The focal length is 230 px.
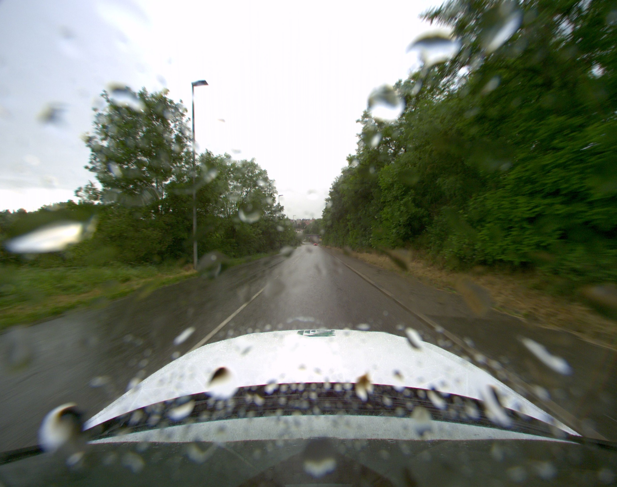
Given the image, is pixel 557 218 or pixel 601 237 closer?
pixel 601 237

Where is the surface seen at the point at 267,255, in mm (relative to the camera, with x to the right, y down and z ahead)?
(-5574, 1635, 28251)

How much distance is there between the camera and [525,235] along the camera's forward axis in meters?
5.67

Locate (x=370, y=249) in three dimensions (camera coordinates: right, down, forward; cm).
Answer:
(546, 68, 2167)

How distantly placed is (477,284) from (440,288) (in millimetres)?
1154

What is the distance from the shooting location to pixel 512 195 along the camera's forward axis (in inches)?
256

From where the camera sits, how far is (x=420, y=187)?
1273 cm

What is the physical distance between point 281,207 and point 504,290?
115 feet

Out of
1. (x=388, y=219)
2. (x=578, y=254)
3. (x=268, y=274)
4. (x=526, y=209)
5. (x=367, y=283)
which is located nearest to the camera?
(x=578, y=254)

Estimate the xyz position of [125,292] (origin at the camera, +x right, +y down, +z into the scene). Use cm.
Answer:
(-579, 152, 712)

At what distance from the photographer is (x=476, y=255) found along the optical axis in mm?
7352

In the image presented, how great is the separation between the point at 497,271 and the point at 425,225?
19.2ft

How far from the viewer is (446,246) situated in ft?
31.5

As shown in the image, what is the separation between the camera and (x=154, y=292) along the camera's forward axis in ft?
25.5

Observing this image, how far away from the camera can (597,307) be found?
13.4 ft

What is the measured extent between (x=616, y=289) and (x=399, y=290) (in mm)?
3967

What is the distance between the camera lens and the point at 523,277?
5.99 metres

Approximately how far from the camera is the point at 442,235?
9.75 m

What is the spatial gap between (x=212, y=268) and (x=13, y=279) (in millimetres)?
7464

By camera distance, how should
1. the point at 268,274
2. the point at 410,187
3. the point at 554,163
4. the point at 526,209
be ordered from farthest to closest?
the point at 410,187 > the point at 268,274 > the point at 526,209 > the point at 554,163

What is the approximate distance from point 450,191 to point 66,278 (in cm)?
1377

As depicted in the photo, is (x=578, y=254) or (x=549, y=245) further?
(x=549, y=245)

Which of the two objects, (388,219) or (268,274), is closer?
(268,274)
